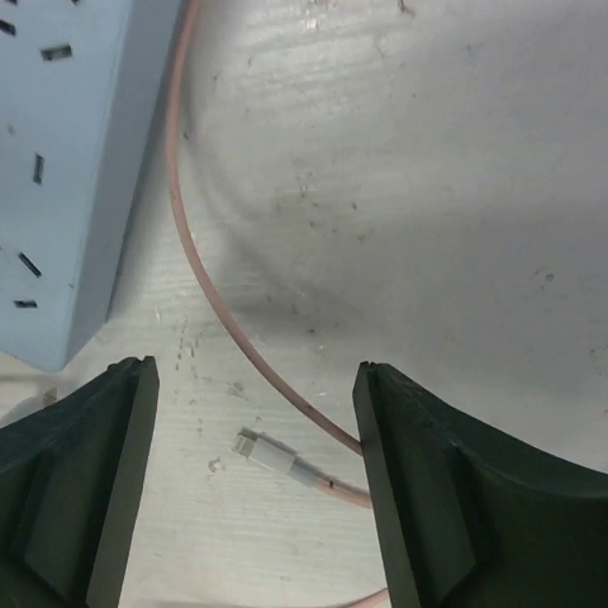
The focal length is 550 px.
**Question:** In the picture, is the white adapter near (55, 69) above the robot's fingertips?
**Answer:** yes

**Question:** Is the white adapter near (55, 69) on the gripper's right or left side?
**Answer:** left

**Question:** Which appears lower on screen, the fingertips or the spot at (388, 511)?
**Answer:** the spot at (388, 511)

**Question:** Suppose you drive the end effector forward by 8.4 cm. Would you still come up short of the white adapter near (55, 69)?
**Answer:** no

